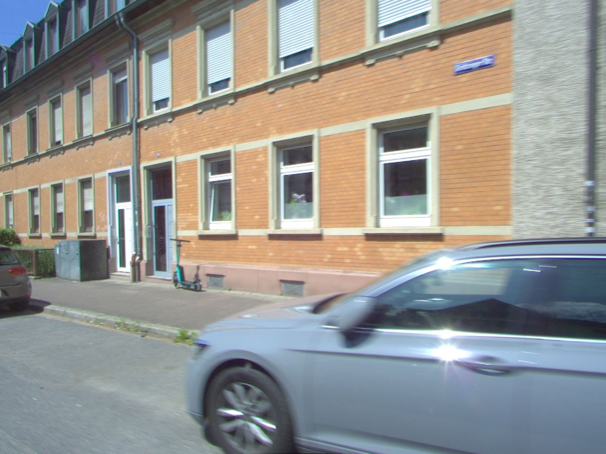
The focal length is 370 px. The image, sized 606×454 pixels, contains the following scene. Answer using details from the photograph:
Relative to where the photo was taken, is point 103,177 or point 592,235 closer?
point 592,235

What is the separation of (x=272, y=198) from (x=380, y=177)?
252cm

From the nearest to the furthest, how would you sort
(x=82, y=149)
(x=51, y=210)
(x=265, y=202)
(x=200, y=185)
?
(x=265, y=202)
(x=200, y=185)
(x=82, y=149)
(x=51, y=210)

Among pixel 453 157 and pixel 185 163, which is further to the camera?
pixel 185 163

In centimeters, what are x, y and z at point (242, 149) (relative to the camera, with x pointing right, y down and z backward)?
(-144, -177, -892)

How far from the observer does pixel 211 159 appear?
9581mm

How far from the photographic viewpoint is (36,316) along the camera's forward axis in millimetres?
7569

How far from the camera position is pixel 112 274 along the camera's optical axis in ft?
40.5

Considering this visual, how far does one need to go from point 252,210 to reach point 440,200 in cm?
428

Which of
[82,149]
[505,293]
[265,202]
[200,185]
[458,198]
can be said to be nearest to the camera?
[505,293]

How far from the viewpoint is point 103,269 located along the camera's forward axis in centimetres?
1218

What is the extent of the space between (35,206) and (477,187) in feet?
59.9

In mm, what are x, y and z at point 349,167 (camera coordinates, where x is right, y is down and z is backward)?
(917, -1115, -7296)

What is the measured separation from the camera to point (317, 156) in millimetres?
7665

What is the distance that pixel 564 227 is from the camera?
5388 mm

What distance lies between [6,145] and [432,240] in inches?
837

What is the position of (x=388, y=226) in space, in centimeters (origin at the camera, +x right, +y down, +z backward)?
(162, 0, -708)

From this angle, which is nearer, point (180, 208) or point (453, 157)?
point (453, 157)

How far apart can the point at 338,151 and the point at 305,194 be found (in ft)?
5.29

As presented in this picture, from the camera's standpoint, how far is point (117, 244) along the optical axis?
12468mm

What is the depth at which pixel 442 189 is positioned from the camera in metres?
6.29

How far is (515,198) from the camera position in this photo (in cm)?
571

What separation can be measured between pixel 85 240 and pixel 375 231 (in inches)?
445
